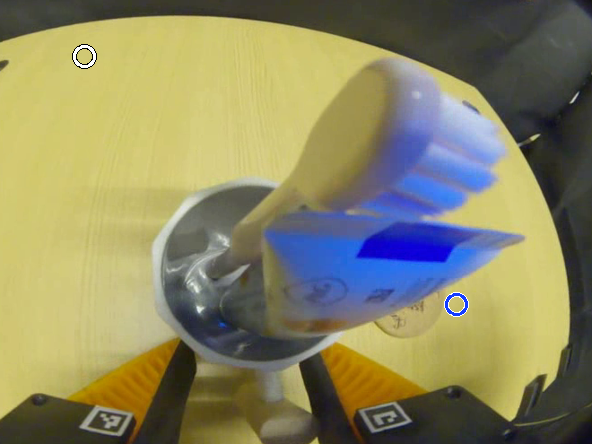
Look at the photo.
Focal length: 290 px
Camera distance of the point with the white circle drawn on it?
25.3 cm
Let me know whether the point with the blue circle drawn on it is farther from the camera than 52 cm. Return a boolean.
false
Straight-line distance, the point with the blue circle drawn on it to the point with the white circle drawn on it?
59.3 cm
